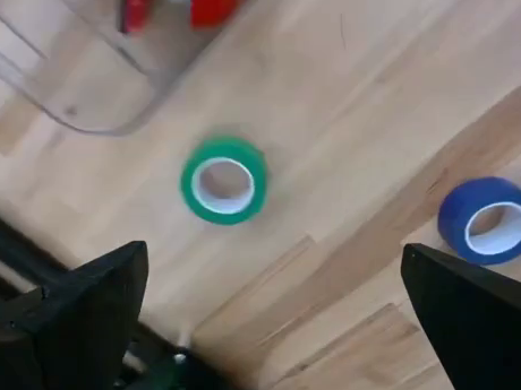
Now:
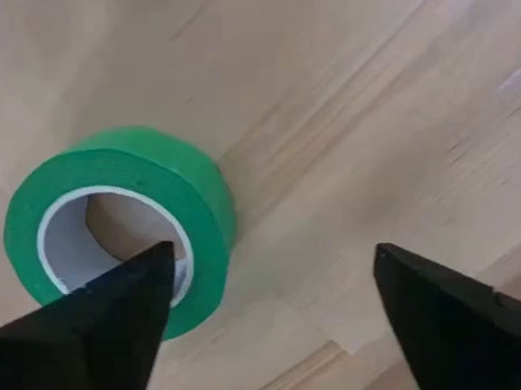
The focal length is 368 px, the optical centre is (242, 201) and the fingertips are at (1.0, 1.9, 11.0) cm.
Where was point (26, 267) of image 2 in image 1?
[187, 192]
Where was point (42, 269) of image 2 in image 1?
[193, 193]
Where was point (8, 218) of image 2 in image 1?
[182, 170]
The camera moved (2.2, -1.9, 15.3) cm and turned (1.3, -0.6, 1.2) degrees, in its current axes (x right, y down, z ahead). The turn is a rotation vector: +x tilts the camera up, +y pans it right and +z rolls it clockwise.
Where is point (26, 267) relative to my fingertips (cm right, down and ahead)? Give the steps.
Same point in image 1: (187, 192)
Lens distortion: small
Without the rotation = (187, 192) rotated by (-1.3, 0.6, -1.2) degrees = (191, 201)
Parallax in x = 191 - 26 = 165 px
Pixels from centre = 191 - 242 = -51 px
Depth = (focal length × move right - pixels from centre × move ahead) / parallax = (368 × 2.2 - (-51) × 15.3) / 165 = (809.6 - (-780.3)) / 165 = 1589.9 / 165 = 9.6 cm
Right of the camera = (x - centre x) × depth / focal length = (26 - 242) × 9.6 / 368 = -5.6 cm
Down from the camera = (y - centre y) × depth / focal length = (267 - 201) × 9.6 / 368 = 1.7 cm
Offset = (right, down, depth) - fingertips = (-5.6, 1.7, 9.6) - (1.0, 1.9, 11.0) = (-6.6, -0.2, -1.4) cm
Between the fingers? no
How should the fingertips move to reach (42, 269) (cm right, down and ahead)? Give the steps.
Same point in image 1: (193, 193)
Lens distortion: small
Without the rotation = (193, 193) rotated by (-1.3, 0.6, -1.2) degrees = (197, 202)
Parallax in x = 197 - 42 = 155 px
Pixels from centre = 197 - 242 = -45 px
Depth = (focal length × move right - pixels from centre × move ahead) / parallax = (368 × 2.2 - (-45) × 15.3) / 155 = (809.6 - (-688.5)) / 155 = 1498.1 / 155 = 9.7 cm
Right of the camera = (x - centre x) × depth / focal length = (42 - 242) × 9.7 / 368 = -5.3 cm
Down from the camera = (y - centre y) × depth / focal length = (269 - 201) × 9.7 / 368 = 1.8 cm
Offset = (right, down, depth) - fingertips = (-5.3, 1.8, 9.7) - (1.0, 1.9, 11.0) = (-6.3, -0.1, -1.3) cm
Between the fingers? no
